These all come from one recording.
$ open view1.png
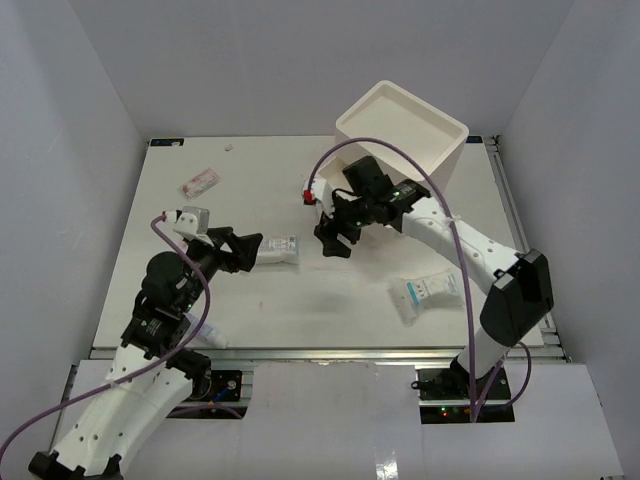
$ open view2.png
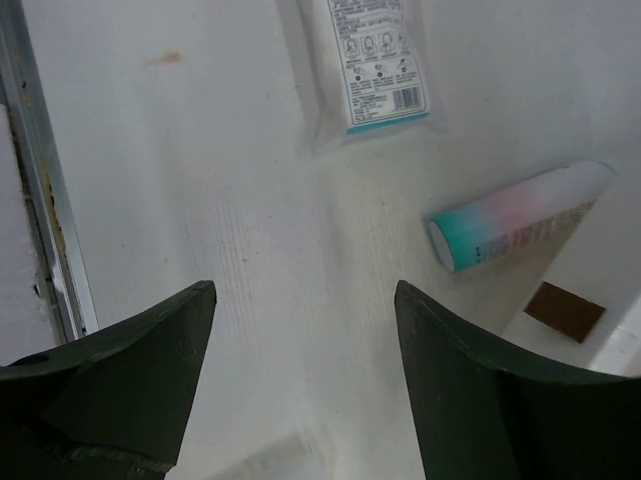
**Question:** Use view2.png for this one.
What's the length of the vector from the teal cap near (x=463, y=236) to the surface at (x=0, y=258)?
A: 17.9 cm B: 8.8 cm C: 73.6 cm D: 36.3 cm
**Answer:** D

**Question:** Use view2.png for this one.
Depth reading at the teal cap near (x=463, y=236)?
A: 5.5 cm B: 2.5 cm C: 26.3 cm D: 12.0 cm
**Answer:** C

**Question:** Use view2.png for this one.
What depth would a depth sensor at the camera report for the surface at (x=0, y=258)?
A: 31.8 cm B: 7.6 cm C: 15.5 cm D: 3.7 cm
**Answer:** A

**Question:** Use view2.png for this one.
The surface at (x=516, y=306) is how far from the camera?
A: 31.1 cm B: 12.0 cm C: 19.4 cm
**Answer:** A

